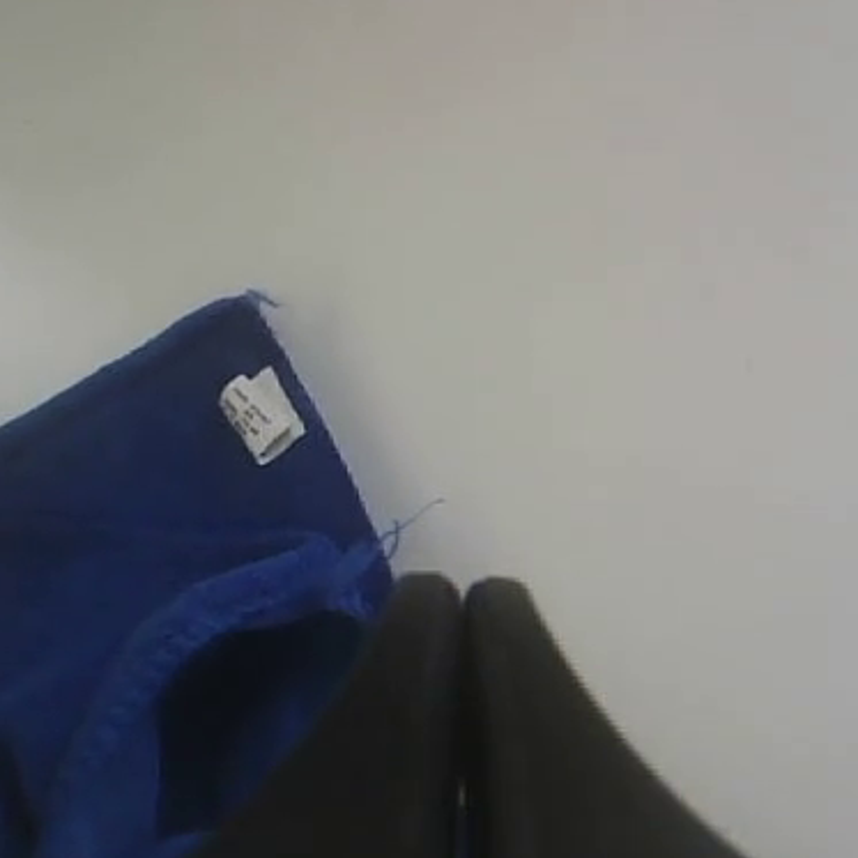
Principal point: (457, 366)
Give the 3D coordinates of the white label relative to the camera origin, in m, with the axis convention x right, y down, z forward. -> -0.059, 0.013, 0.338
